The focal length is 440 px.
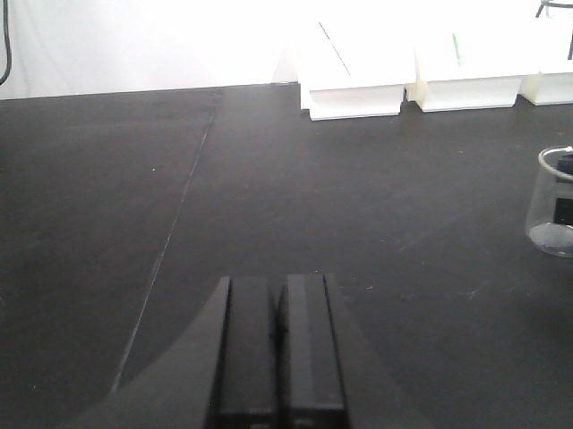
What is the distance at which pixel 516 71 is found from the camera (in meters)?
0.591

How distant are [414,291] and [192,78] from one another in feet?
2.079

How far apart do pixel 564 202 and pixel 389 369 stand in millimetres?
182

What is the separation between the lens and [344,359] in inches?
3.21

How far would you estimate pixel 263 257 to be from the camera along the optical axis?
1.227 ft

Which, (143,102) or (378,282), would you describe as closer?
(378,282)

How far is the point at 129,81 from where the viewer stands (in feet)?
2.723

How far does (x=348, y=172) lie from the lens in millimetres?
498

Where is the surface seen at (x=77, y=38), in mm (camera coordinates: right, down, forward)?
(-350, -276, 786)

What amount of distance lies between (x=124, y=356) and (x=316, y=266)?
0.511 ft

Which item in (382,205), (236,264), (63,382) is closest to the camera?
(63,382)

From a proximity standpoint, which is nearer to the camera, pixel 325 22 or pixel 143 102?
pixel 325 22

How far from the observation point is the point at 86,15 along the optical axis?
2.511ft

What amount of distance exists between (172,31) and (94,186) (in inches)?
15.45

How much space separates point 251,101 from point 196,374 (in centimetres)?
68.9

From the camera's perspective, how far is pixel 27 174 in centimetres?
54.4

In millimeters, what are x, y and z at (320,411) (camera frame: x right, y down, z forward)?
(7, 34, 70)

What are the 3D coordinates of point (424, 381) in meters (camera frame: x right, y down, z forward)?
(0.088, 0.110, 0.263)

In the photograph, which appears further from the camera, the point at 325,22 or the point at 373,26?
the point at 373,26

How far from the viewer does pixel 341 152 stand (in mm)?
545

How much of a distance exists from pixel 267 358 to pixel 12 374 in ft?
0.897

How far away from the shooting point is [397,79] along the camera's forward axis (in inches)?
23.60

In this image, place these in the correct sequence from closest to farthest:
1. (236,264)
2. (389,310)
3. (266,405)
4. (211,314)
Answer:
(266,405) → (211,314) → (389,310) → (236,264)
